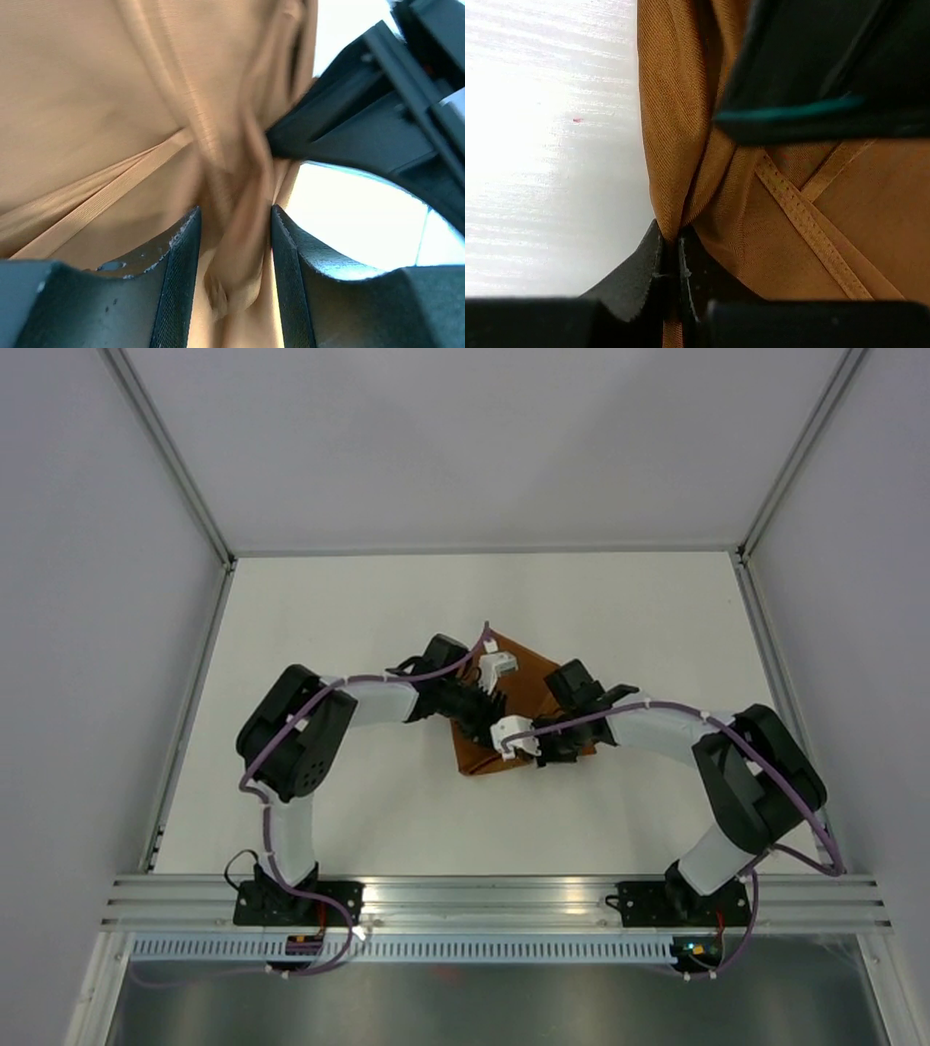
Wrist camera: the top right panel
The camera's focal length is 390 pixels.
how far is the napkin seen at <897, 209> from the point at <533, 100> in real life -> approx. 15.5 cm
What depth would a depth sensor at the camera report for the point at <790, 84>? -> approx. 8.6 cm
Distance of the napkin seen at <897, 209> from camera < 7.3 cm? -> no
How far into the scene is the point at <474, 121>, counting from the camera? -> approx. 12.8 cm
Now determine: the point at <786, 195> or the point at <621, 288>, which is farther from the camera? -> the point at <786, 195>
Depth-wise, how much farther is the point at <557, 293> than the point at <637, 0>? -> approx. 2.5 cm
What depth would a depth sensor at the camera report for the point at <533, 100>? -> approx. 13.0 cm
